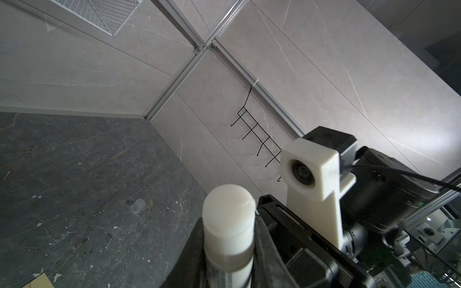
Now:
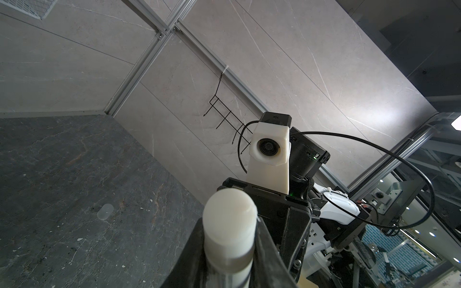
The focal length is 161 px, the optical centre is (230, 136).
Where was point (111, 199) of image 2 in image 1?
[143, 195]
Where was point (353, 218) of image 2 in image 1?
moved
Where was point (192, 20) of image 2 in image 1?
[227, 37]
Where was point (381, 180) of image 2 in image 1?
[431, 214]
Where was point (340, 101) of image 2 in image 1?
[378, 120]
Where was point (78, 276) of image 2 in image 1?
[111, 261]
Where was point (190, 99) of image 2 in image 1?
[219, 110]
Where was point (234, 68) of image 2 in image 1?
[264, 82]
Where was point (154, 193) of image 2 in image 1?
[179, 196]
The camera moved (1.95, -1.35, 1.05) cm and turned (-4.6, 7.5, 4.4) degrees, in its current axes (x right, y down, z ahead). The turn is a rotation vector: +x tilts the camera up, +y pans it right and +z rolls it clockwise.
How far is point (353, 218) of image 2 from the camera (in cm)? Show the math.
Same point in image 1: it moved, so can't triangulate
Estimated depth: about 40.6 cm
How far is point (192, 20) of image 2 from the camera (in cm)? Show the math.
Same point in image 1: (227, 37)
Lens distortion: small, but non-square pixels can throw off triangulation
Estimated depth: about 67.3 cm
